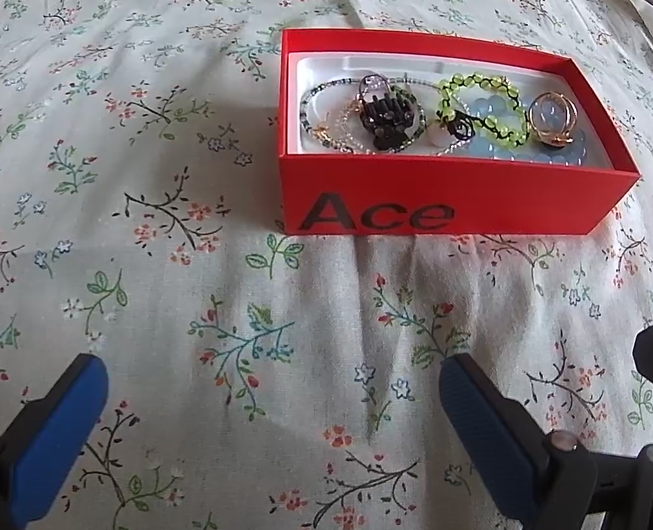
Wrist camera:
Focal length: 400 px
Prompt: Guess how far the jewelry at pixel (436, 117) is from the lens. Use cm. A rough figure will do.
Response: approximately 17 centimeters

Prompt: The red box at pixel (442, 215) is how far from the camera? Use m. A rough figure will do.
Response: approximately 0.18 meters

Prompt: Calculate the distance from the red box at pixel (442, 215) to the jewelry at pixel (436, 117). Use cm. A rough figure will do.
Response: approximately 5 centimeters

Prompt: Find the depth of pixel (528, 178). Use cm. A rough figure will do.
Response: approximately 15 centimeters

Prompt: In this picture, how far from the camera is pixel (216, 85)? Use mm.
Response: approximately 227 millimeters

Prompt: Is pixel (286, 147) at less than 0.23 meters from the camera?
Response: yes

